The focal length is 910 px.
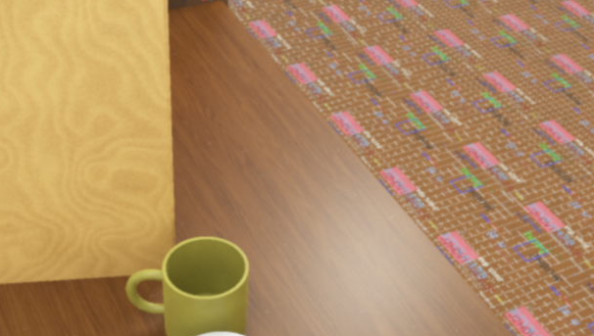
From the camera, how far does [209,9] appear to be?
1410 millimetres

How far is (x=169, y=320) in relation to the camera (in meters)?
0.890

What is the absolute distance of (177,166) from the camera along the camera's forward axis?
1117 mm

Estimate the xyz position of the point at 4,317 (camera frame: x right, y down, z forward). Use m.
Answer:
(-0.294, 0.151, 0.919)

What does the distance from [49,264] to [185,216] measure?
0.170 m

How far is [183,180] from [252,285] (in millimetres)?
188

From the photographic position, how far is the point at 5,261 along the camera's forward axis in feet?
3.063

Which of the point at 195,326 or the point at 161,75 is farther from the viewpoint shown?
the point at 195,326

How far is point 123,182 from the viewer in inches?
35.02

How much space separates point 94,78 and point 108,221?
6.84 inches

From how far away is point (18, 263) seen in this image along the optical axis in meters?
0.938

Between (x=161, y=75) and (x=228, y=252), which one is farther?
(x=228, y=252)

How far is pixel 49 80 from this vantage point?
0.803 meters

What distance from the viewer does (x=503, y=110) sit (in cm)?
284.6

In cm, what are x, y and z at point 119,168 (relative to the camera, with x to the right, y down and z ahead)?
(-17.1, 0.0, 87.7)

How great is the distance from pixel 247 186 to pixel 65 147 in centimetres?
29.2
